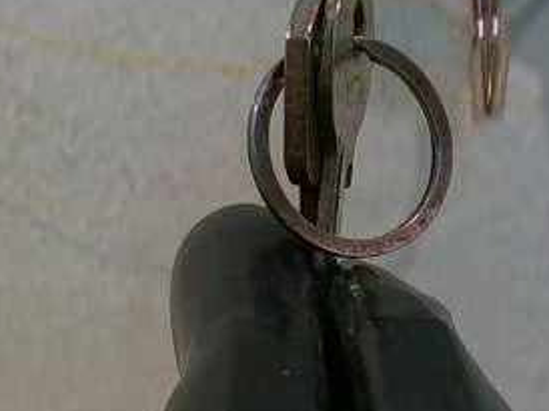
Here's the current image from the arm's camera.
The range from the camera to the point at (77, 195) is 16 cm.
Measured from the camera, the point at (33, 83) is 16 cm away.
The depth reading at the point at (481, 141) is 14 cm.
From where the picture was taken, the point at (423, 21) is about 13 cm away.
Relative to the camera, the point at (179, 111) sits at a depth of 15 cm.
